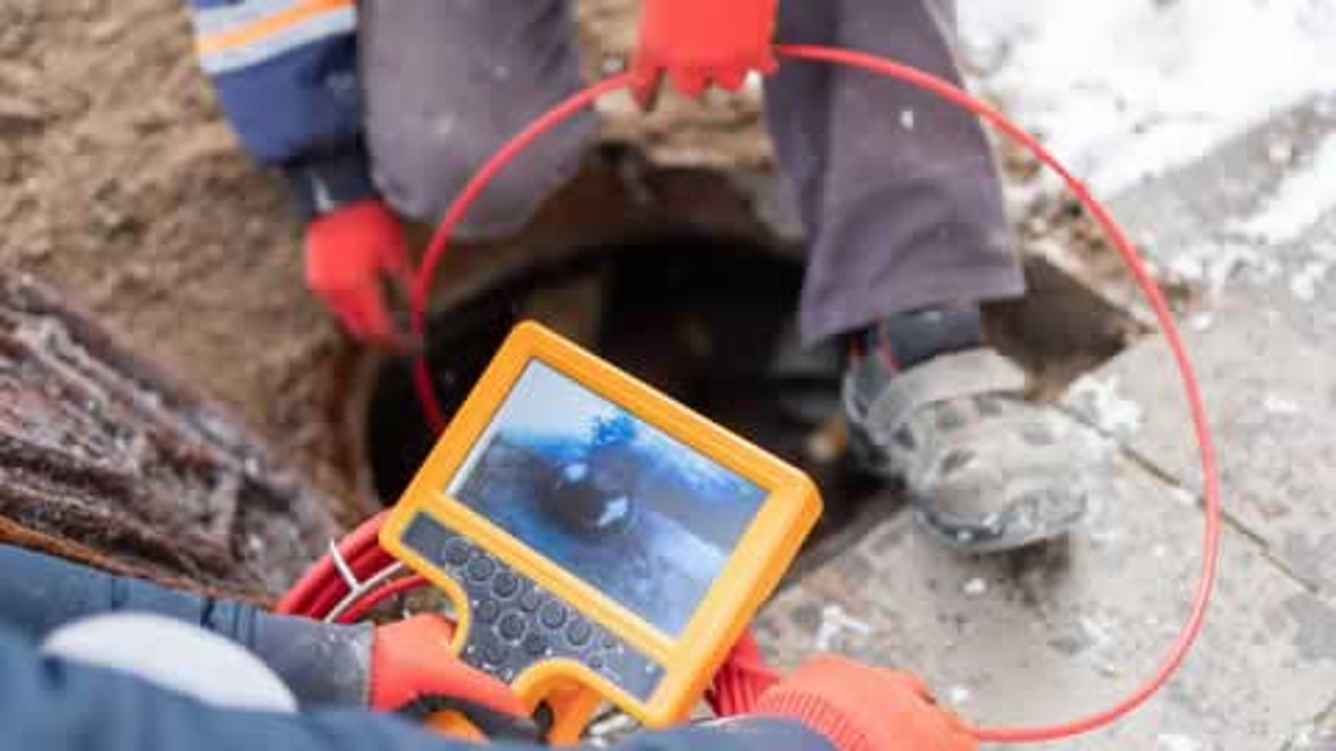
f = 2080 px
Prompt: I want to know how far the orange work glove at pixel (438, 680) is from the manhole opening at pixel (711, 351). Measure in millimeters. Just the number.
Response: 1081

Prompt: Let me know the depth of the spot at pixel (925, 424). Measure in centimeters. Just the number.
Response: 143.9

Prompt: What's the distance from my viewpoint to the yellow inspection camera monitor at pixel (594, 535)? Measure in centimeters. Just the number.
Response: 119.5

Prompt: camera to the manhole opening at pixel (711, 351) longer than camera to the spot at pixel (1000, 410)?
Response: Yep

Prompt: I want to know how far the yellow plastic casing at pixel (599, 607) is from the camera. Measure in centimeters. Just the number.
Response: 117.2

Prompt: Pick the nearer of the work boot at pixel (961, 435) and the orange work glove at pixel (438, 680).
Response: orange work glove

